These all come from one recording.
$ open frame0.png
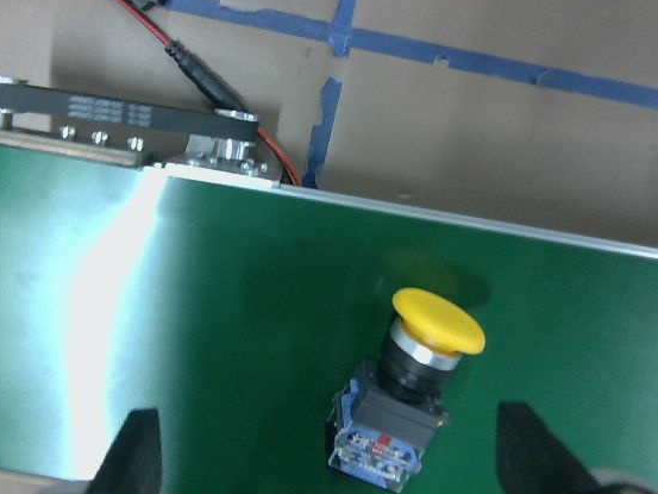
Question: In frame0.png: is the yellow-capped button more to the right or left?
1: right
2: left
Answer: 1

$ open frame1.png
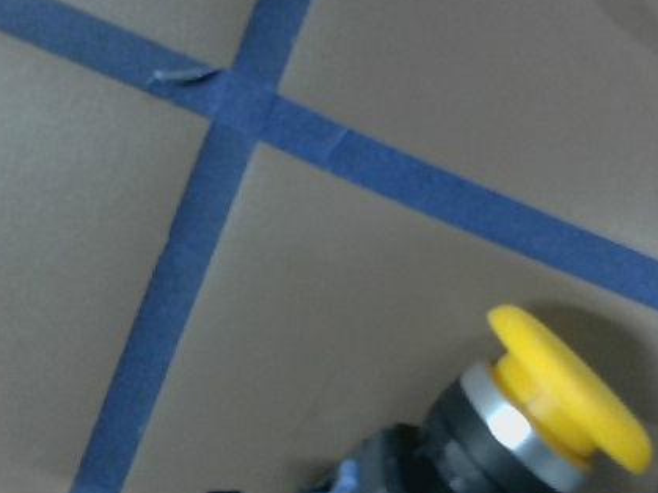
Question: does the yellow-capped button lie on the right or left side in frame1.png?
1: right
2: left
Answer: 1

